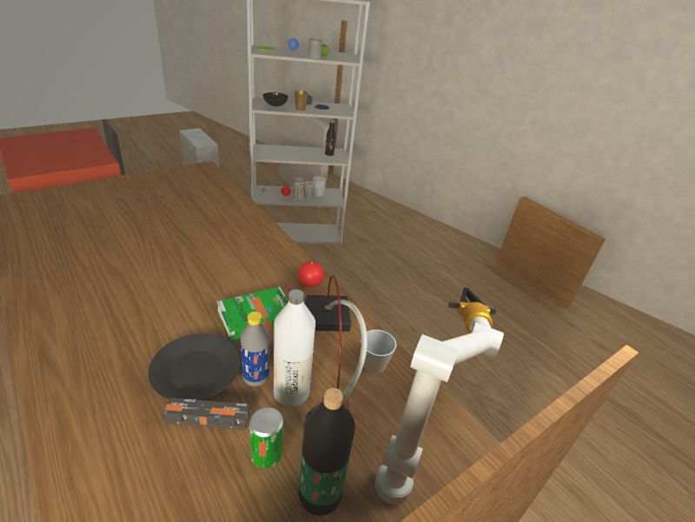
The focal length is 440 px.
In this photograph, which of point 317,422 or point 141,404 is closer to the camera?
point 317,422

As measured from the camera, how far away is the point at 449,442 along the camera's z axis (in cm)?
101.8

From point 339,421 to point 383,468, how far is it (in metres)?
0.268

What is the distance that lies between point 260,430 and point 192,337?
0.412 meters

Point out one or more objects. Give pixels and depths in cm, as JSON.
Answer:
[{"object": "cup", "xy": [379, 346], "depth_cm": 119.2}, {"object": "bottle", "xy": [325, 454], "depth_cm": 73.5}, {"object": "plate", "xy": [194, 367], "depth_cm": 110.8}]

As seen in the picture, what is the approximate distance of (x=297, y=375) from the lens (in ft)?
3.245

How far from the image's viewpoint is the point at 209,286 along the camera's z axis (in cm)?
136.6

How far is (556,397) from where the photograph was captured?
226.9 centimetres

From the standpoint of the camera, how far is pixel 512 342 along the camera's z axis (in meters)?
2.562

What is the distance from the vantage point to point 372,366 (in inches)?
44.81

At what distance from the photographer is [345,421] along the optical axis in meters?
0.732

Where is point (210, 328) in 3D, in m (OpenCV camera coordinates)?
(-0.378, 0.186, 1.226)

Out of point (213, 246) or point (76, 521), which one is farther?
point (213, 246)

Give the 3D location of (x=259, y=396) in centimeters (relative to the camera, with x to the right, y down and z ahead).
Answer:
(-21.2, 32.4, 106.4)

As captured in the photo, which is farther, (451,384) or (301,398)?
(451,384)

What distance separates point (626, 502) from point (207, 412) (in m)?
1.849

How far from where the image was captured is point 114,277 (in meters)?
1.355

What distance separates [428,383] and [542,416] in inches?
7.11
